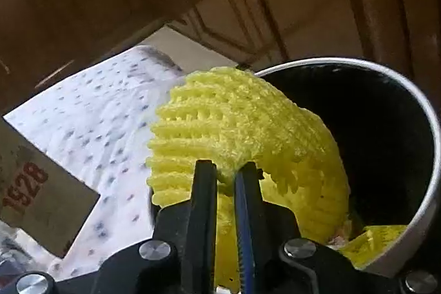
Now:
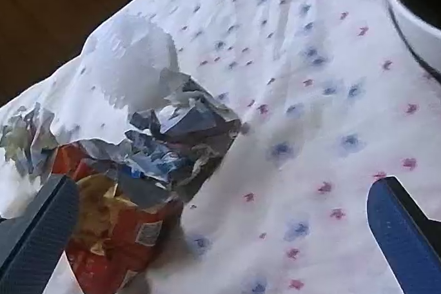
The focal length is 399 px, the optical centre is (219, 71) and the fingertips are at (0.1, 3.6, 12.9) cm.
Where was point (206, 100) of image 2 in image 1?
[16, 255]
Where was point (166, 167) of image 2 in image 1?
out of view
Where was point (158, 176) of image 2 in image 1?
out of view
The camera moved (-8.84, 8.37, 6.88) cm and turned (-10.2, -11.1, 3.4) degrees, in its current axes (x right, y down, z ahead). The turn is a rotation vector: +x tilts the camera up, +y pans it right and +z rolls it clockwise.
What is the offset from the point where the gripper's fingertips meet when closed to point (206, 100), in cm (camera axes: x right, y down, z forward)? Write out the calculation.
In image 1: (16, 255)
Lens distortion: too large to triangulate
Estimated depth ≈ 23.4 cm
Right of the camera = (x − centre x) × depth / focal length = (206 − 219) × 23.4 / 399 = -0.8 cm
Down from the camera = (y − centre y) × depth / focal length = (100 − 71) × 23.4 / 399 = 1.7 cm
Offset = (right, down, depth) − fingertips = (-0.8, 1.7, 23.4) − (0.1, 3.6, 12.9) = (-0.9, -1.9, 10.5) cm
Would the fingertips close on that exact spot? no
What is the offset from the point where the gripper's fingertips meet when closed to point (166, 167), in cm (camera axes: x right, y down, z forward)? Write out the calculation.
In image 1: out of view, so can't triangulate
Estimated depth ≈ 22.6 cm
Right of the camera ≈ -3.1 cm
Down from the camera ≈ 5.6 cm
Offset = (right, down, depth) − fingertips = (-3.1, 5.6, 22.6) − (0.1, 3.6, 12.9) = (-3.2, 2.0, 9.7) cm
Would the fingertips close on that exact spot? no
